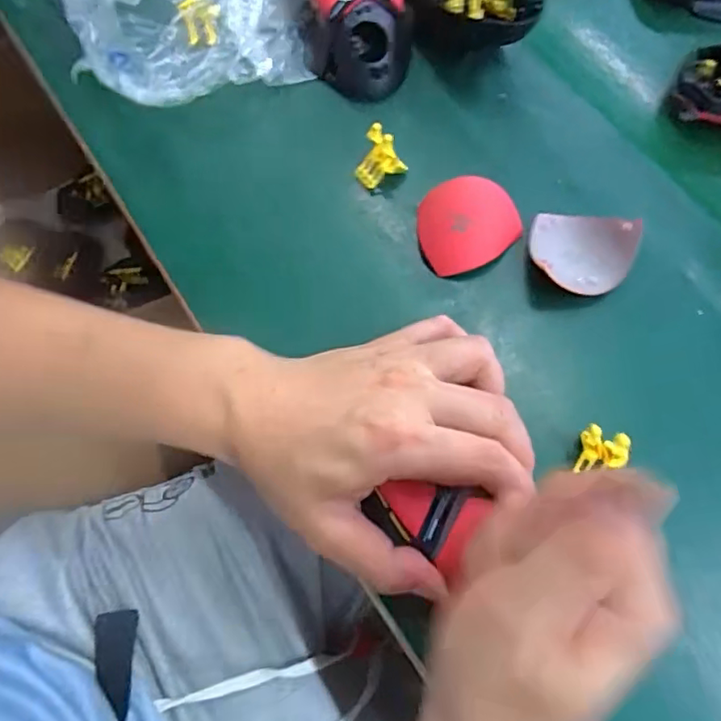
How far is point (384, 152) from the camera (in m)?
0.348
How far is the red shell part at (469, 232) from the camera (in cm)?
34.4
